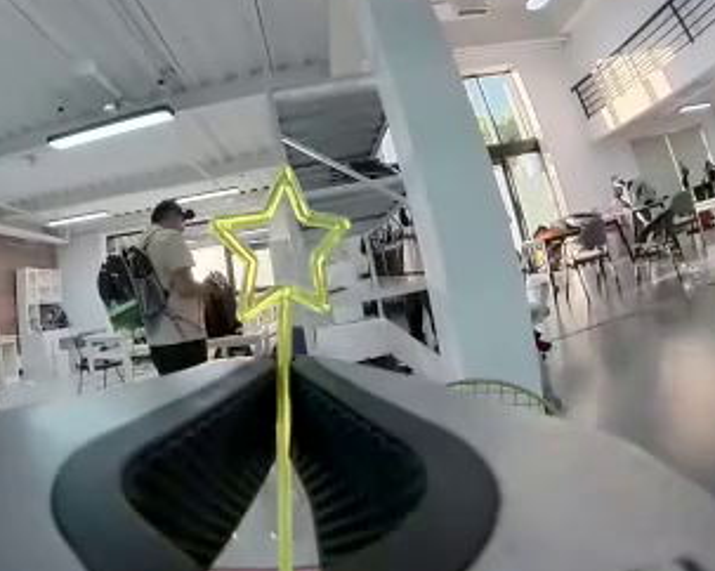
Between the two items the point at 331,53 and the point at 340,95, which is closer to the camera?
the point at 340,95

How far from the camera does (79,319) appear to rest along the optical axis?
4383 mm

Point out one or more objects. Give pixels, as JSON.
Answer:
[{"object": "outlined star", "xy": [279, 239]}, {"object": "stick", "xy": [281, 494]}]

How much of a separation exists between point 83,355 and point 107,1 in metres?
3.732

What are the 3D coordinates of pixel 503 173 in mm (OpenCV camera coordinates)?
(2781, -1952, 6341)

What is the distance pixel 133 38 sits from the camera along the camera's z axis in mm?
1658

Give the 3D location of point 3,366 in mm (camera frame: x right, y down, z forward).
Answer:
(-5079, 1617, 3914)

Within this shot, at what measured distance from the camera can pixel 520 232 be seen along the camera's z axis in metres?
6.388

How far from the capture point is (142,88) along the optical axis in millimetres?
2224

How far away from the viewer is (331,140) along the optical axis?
6.010 ft

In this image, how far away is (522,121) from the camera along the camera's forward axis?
6.265m

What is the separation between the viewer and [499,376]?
107.0 cm

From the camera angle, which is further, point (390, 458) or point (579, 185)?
point (579, 185)

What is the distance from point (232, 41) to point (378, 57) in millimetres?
1583

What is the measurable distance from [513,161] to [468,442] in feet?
23.703

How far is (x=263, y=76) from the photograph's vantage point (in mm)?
2494

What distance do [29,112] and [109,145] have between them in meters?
0.974

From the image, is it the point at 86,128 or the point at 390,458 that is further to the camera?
the point at 86,128
